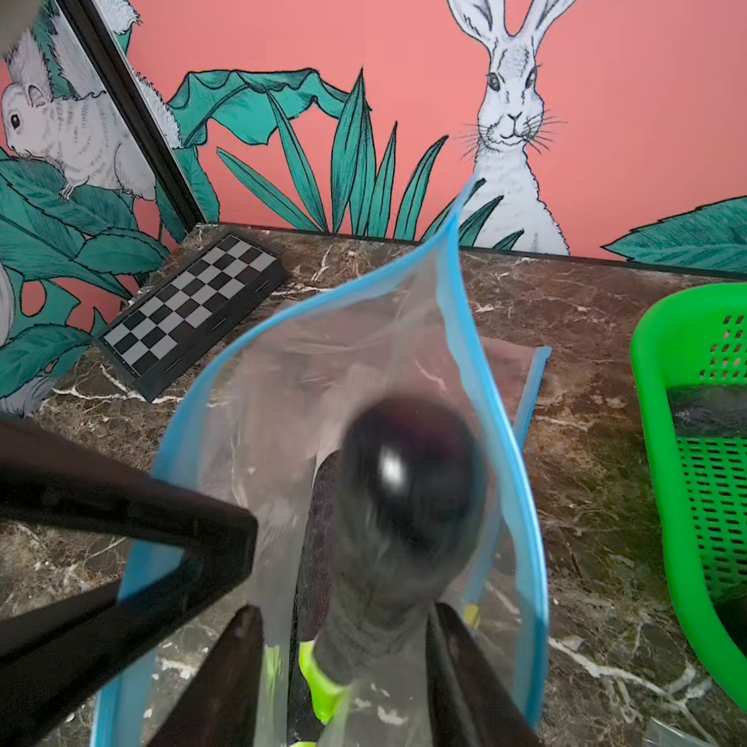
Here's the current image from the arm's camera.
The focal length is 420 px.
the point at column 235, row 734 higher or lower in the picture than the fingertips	Lower
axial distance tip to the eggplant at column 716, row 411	8.2 in
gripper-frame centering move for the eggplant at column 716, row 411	Right 10.9 in, down 2.6 in
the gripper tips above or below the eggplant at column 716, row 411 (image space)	Below
